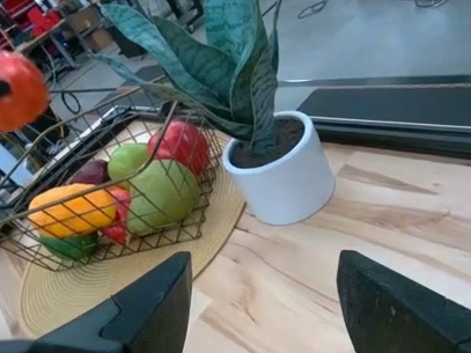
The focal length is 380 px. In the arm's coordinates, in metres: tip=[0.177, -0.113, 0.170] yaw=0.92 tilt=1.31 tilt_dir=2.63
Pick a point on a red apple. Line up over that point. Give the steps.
Red apple: at (183, 145)
Spot straight below the gripper: below the image
Offset right in the image ≈ -0.133 m
Offset up in the image ≈ 0.348 m
Image right, in the arm's axes = (cos(yaw), sin(yaw)) = (cos(0.92), sin(0.92)) = (0.606, 0.796)
Image up, in the arm's axes = (-sin(yaw), cos(yaw)) = (-0.796, 0.606)
Move = offset right · image right + offset up · image up = -0.133 · (0.606, 0.796) + 0.348 · (-0.796, 0.606) = (-0.358, 0.105) m
Goal = tip + move = (0.177, -0.113) + (-0.358, 0.105) = (-0.181, -0.008) m
Length of the move = √((-0.358)² + 0.105²) = 0.373 m
Already lined up (within 0.02 m)? 0.373 ≥ 0.02, so no
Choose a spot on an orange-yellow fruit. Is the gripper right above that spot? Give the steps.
Orange-yellow fruit: at (73, 210)
Spot straight below the gripper: below the image
Offset right in the image ≈ -0.250 m
Offset up in the image ≈ 0.256 m
Image right, in the arm's axes = (cos(yaw), sin(yaw)) = (cos(0.92), sin(0.92)) = (0.606, 0.796)
Image up, in the arm's axes = (-sin(yaw), cos(yaw)) = (-0.796, 0.606)
Move = offset right · image right + offset up · image up = -0.250 · (0.606, 0.796) + 0.256 · (-0.796, 0.606) = (-0.355, -0.044) m
Goal = tip + move = (0.177, -0.113) + (-0.355, -0.044) = (-0.178, -0.157) m
Length of the move = √((-0.355)² + (-0.044)²) = 0.358 m
Lined up (within 0.02 m)? 0.358 ≥ 0.02, so no
